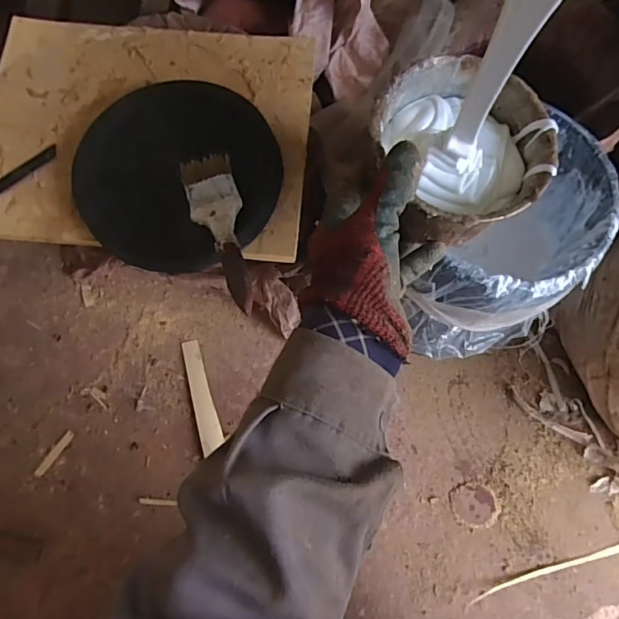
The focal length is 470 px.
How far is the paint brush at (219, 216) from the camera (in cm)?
46.2
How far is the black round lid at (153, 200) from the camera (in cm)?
50.1
